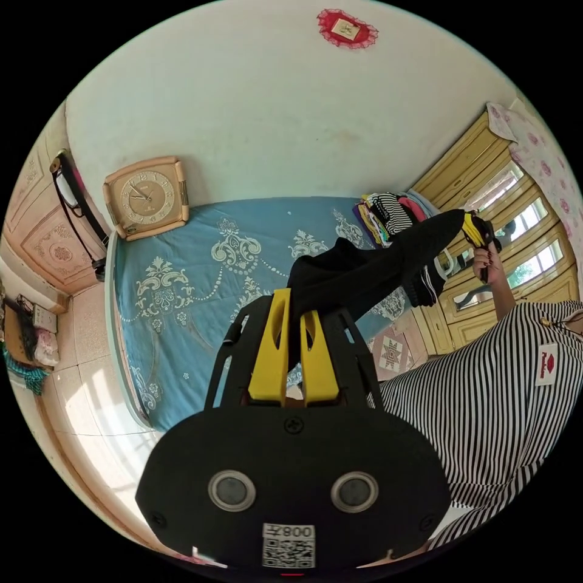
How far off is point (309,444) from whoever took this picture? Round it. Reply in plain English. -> Its depth is about 4 centimeters.
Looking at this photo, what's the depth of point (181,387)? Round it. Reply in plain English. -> Somewhere near 44 centimeters.
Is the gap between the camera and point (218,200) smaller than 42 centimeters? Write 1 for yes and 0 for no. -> 0
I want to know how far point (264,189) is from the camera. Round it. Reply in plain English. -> Approximately 76 centimeters.
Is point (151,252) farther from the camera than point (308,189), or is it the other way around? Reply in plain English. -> Point (308,189) sits farther back.
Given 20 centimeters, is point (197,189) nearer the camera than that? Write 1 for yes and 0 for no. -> 0
